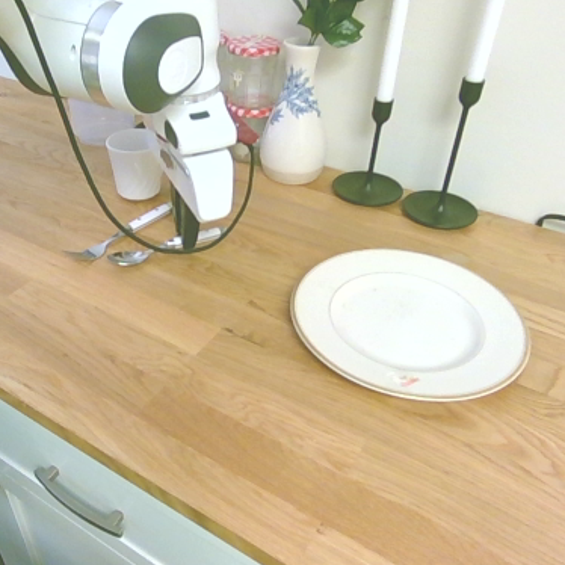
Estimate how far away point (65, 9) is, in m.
0.527
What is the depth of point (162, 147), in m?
0.717
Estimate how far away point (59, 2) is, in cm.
53.5
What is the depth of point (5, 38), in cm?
53.1
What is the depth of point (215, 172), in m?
0.617
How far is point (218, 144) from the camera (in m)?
0.604
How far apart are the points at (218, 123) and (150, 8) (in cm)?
13.6
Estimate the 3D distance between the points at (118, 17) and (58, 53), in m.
0.066
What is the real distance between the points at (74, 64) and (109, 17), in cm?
5.0
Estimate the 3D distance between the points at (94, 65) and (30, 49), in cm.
7.1
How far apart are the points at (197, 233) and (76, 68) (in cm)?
28.2
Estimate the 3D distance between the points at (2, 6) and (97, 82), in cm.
9.6
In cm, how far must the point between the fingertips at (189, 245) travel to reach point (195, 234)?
2.8
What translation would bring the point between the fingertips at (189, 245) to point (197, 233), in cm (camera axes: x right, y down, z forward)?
1.0, -1.3, -2.5
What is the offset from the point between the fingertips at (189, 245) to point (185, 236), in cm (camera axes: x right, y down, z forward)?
-0.5, -0.9, -2.9
